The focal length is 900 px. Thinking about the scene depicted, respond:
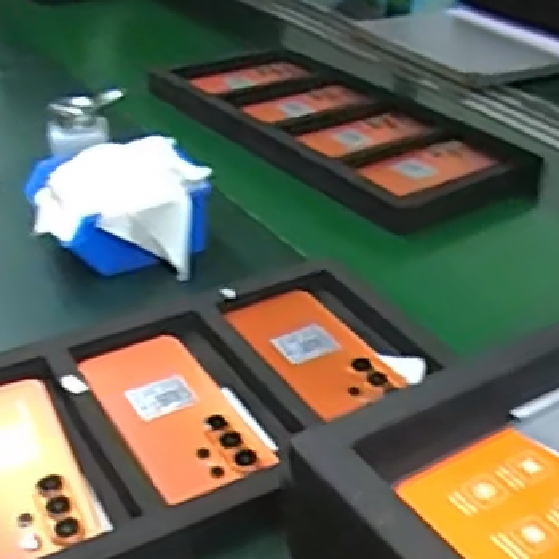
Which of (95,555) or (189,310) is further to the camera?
(189,310)

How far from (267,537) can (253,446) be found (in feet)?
0.261

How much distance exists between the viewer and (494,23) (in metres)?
1.469

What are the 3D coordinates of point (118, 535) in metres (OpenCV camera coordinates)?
(-0.089, 0.142, 0.501)

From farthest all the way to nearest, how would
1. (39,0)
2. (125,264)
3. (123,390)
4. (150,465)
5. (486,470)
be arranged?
1. (39,0)
2. (125,264)
3. (123,390)
4. (150,465)
5. (486,470)

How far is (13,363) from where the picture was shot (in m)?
0.643

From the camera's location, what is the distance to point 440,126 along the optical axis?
3.417 ft

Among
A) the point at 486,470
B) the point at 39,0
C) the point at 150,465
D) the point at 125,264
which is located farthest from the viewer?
the point at 39,0

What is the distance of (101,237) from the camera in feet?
2.486

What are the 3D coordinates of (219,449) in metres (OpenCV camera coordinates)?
(-0.038, 0.108, 0.572)

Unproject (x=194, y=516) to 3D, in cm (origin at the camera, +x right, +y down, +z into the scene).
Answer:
(-4.9, 13.6, 51.6)

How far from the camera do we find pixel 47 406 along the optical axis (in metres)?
0.620

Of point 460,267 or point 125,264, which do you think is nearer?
point 125,264

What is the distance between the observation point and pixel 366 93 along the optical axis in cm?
114.5

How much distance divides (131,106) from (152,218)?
156 mm

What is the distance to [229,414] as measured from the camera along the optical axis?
1.974 ft

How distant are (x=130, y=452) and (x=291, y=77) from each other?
2.401 feet

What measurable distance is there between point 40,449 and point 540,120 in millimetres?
835

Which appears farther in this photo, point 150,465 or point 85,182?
point 85,182

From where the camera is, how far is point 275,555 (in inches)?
19.86

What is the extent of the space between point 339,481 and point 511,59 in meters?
1.213

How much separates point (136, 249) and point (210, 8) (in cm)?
88.3

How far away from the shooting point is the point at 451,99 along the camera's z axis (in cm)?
122.2
